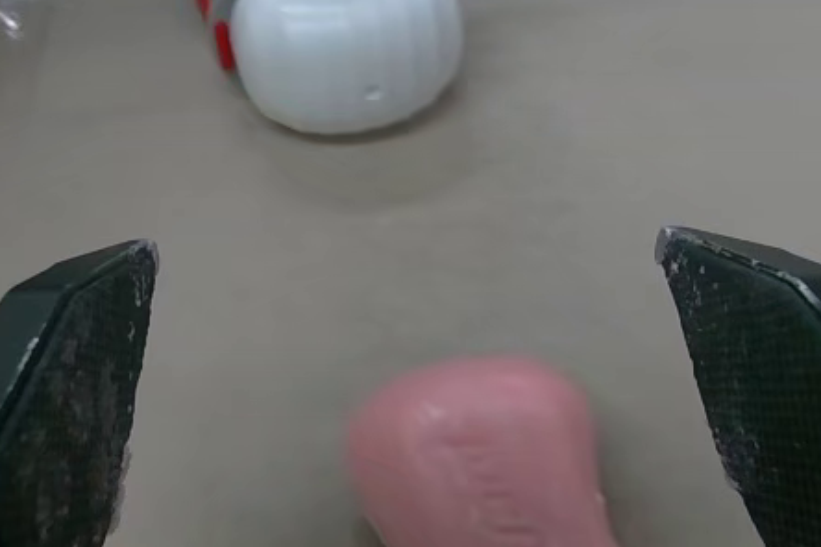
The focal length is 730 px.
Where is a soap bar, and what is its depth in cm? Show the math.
Position in the image: (500, 501)
Edge pixels: (385, 545), (600, 481)
Span in the image = √((600 − 385)² + (545 − 481)²) = 224 px
True span ≈ 4.2 cm
Depth = focal length × true span / span in the image = 730 × 4.2 / 224 = 13.7 cm
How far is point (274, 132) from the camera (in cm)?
22.8
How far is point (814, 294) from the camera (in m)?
0.071
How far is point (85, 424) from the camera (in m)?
0.073
